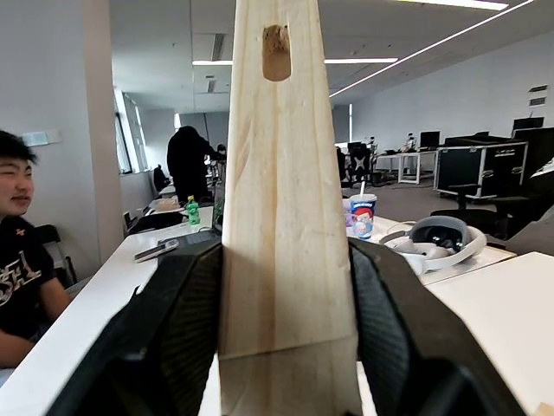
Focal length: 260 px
Prompt: Depth estimate for point 331,313, please. Use inches. Reply in plain English.
Response: I'd estimate 3.0 inches.

Prompt: Depth of point 282,301 from the viewer? Use inches. Reply in plain English.
Response: It's roughly 3.1 inches from the lens.

Prompt: Distance of point 324,270 from the lens? Use inches. Reply in plain English.
Response: It's about 3.2 inches away.

Prompt: Work out how far point 262,134 is from point 310,188. Use inches. Reply in plain English.
Response: About 1.1 inches apart.

